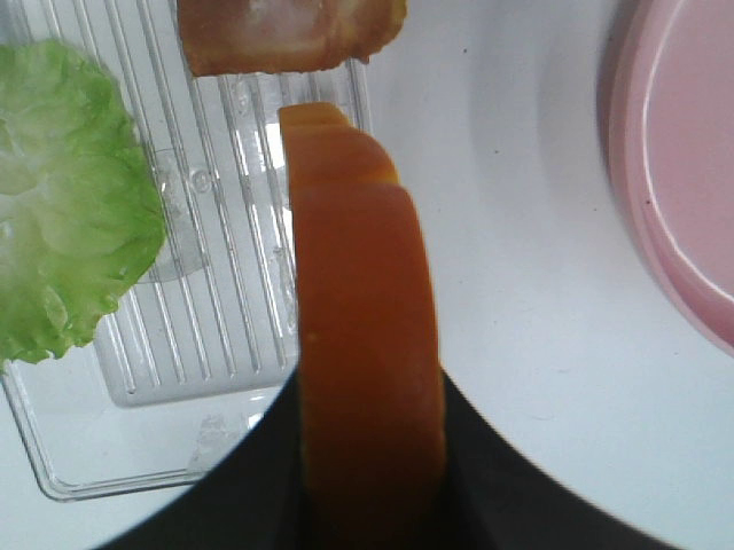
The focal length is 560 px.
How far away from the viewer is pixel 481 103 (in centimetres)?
21.8

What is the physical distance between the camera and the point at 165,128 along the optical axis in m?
0.218

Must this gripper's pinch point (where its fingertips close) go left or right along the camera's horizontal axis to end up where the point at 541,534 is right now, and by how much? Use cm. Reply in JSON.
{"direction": "right", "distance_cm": 1.9}

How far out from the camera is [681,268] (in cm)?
22.7

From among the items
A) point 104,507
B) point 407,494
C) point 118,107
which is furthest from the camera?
point 104,507

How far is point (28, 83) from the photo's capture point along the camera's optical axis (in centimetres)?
20.8

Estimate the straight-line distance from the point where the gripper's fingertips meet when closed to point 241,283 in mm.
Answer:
127

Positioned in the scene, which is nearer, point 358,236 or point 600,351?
point 358,236

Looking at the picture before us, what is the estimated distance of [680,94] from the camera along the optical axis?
0.689 feet

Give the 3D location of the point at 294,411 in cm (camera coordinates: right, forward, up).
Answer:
(-1.1, 9.2, -2.6)

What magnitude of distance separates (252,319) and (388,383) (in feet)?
0.581

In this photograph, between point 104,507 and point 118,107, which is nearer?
point 118,107

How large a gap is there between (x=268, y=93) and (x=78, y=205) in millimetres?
83

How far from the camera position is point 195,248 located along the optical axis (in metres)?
0.231

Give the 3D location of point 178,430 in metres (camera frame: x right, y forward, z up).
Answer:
(-0.083, 0.254, -0.080)

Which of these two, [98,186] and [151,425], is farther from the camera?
[151,425]

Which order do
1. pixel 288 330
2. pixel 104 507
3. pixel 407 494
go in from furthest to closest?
pixel 104 507, pixel 288 330, pixel 407 494

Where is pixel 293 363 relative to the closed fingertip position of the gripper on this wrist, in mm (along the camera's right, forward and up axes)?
(-31, 125, -18)

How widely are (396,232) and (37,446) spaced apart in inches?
9.79

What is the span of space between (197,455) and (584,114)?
219 millimetres

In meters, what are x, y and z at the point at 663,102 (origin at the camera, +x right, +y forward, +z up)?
(0.110, 0.210, 0.054)

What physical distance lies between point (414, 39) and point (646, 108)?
87mm

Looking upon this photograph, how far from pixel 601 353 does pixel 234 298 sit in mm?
160

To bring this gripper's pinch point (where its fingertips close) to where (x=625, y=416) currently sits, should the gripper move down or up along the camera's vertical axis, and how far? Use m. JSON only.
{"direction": "down", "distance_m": 0.043}

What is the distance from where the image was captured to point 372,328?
0.072 metres

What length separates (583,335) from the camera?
0.807 feet

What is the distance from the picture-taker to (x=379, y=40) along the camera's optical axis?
13.3 cm
